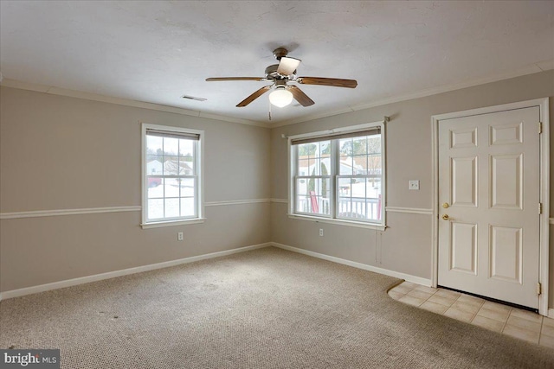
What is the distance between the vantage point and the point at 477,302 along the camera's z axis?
122 inches

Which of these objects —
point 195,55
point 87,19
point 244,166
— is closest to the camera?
point 87,19

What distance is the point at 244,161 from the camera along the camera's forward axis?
5320 millimetres

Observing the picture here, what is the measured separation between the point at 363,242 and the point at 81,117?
4.11 metres

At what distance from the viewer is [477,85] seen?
3.20m

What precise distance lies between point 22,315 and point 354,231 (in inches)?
156

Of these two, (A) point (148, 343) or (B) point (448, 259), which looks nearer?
(A) point (148, 343)

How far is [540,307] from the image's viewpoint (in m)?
2.83

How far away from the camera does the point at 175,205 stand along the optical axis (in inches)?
179

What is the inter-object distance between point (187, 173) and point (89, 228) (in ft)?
5.05

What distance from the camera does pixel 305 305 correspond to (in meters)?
3.02

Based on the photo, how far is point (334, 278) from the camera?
382cm

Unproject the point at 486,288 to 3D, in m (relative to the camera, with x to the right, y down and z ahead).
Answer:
(2.27, 1.13, 3.17)

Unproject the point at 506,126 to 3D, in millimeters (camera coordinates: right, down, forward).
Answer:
(2378, -600, 3020)

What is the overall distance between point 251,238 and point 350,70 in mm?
3517

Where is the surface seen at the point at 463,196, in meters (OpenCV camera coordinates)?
(2.12, 0.14, 3.32)

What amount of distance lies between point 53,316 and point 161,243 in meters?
1.67

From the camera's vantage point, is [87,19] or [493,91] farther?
[493,91]

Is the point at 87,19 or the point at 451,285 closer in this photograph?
the point at 87,19

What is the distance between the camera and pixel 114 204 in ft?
12.8

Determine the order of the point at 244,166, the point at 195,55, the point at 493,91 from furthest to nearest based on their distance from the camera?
the point at 244,166 > the point at 493,91 > the point at 195,55

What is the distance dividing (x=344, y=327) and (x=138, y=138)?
11.5 ft

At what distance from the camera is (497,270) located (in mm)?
3092
